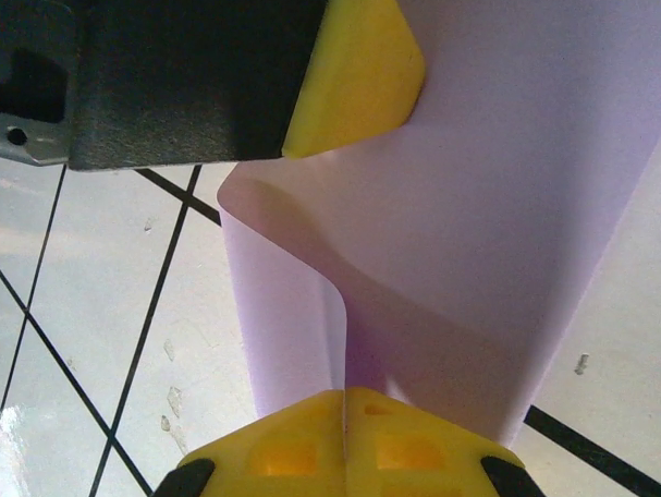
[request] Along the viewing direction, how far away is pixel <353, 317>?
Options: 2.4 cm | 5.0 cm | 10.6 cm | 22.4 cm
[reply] 10.6 cm
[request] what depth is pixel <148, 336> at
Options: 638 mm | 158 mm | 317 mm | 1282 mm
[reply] 158 mm
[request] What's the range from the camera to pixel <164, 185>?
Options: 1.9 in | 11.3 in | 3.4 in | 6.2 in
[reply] 6.2 in
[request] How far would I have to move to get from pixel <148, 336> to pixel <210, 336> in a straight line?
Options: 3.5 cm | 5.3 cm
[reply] 3.5 cm
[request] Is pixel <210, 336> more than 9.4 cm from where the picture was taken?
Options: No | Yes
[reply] Yes
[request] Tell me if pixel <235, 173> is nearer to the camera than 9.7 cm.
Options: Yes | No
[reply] No
